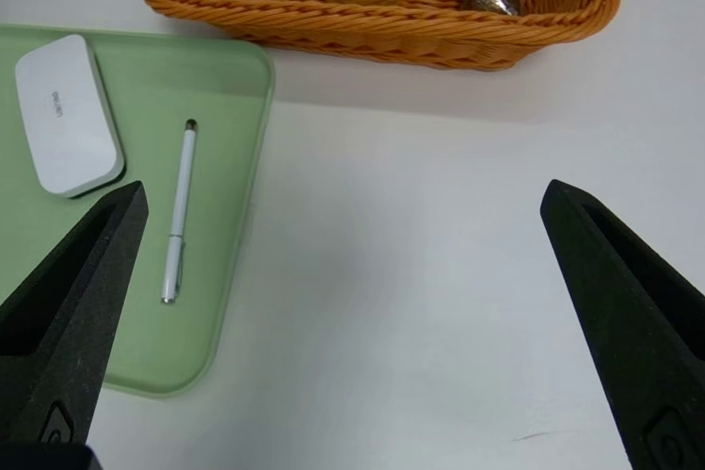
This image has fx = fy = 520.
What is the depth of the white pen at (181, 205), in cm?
38.7
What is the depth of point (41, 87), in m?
0.39
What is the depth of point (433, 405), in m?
0.32
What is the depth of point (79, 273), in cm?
8.8
